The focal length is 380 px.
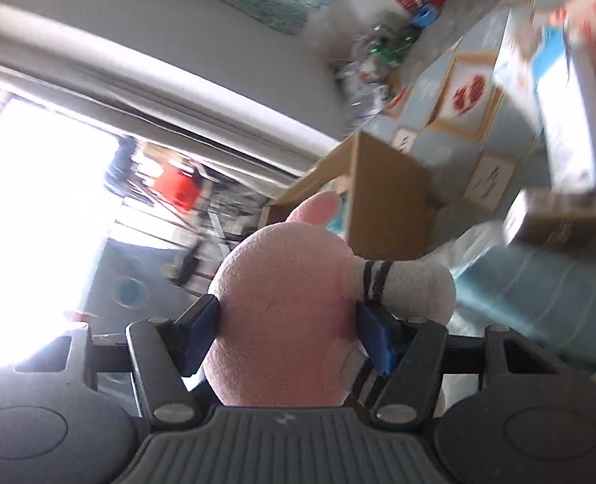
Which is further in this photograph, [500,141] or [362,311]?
[500,141]

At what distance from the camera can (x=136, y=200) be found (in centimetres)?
285.4

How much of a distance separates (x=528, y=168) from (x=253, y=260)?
354mm

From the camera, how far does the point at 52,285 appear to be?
2560mm

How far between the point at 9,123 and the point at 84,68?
6.035 feet

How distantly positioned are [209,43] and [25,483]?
1947 millimetres

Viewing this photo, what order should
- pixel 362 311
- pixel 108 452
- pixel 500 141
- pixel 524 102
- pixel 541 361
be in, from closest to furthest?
pixel 108 452 < pixel 541 361 < pixel 362 311 < pixel 524 102 < pixel 500 141

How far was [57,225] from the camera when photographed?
2.670 metres

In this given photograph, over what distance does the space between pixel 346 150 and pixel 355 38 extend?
1.679 m

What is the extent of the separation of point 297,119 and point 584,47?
161.6cm

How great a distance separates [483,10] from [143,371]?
167.5 cm

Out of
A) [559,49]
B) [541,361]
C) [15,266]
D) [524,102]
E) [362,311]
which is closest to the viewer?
[541,361]

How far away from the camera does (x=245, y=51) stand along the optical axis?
174.7 centimetres

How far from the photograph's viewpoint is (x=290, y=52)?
1.889 metres

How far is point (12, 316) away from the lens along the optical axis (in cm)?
233.6

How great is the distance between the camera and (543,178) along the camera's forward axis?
0.329 metres

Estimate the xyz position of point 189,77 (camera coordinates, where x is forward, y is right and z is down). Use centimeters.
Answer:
(158.1, -49.6, -75.1)

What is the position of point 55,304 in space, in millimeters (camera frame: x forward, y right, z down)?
(2543, -1895, 528)

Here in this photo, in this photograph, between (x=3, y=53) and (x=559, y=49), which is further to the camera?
(x=3, y=53)

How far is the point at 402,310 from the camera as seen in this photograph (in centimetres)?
11.3

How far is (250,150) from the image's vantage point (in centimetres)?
187.3

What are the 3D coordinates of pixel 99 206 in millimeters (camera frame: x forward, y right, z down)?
(2803, -1616, -273)

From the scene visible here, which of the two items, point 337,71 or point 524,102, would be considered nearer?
point 524,102
